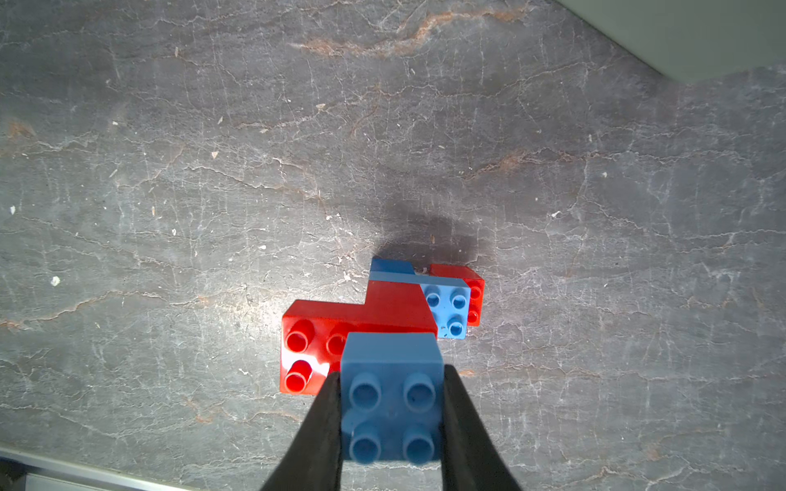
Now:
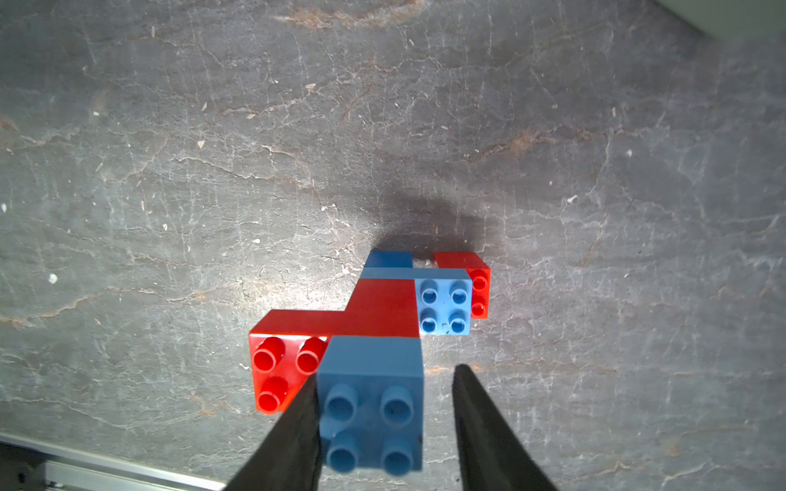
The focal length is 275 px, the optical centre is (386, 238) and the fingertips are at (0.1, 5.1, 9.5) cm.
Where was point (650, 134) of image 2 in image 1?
[622, 158]
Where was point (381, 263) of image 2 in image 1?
[385, 268]
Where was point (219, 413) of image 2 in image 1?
[214, 420]
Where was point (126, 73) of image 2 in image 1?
[148, 87]
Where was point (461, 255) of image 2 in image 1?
[454, 266]
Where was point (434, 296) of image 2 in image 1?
[437, 300]
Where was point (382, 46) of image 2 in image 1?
[387, 73]
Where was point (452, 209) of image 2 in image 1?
[447, 221]
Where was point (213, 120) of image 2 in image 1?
[227, 132]
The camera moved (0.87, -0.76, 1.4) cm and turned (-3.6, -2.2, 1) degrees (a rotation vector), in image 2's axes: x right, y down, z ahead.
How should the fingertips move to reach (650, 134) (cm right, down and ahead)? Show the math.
In image 1: (622, 158)
Lens distortion: small
With the camera's turn undone = (622, 158) rotated by (3.6, 2.2, -1) degrees = (645, 131)
Shift in x = 645 − 650 = -5 px, too small to triangulate
Depth ≈ 19.4 cm
Right of the camera ≈ 18.7 cm
Down from the camera ≈ -6.8 cm
Offset = (right, down, depth) − fingertips = (18.7, -6.8, 19.4) − (0.1, 5.1, 9.5) = (18.6, -11.9, 9.9) cm
If I closed now, would that point be between the fingertips? no
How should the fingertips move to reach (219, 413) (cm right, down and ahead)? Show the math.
In image 1: (214, 420)
Lens distortion: small
With the camera's turn undone = (214, 420) rotated by (3.6, 2.2, -1) degrees = (237, 395)
Shift in x = 237 − 219 = 18 px
Pixels from centre = 237 − 386 = -149 px
Depth = (focal length × move right − pixels from centre × move ahead) / shift = (275 × 0.87 − (-149) × 1.4) / 18 = (239.25 − (-208.6)) / 18 = 447.85 / 18 = 24.9 cm
Right of the camera ≈ -15.2 cm
Down from the camera ≈ 14.9 cm
Offset = (right, down, depth) − fingertips = (-15.2, 14.9, 24.9) − (0.1, 5.1, 9.5) = (-15.3, 9.8, 15.4) cm
If I closed now, would that point be between the fingertips? no
